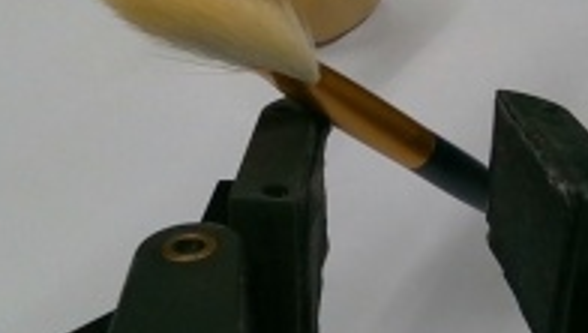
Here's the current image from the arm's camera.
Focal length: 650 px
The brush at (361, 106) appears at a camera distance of 0.10 metres.
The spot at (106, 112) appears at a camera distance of 0.26 metres.
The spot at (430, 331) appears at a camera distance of 0.20 metres.
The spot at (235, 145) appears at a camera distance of 0.25 metres.
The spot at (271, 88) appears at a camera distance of 0.28 metres.
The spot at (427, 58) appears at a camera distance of 0.30 metres.
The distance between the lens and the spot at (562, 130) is 0.09 metres.
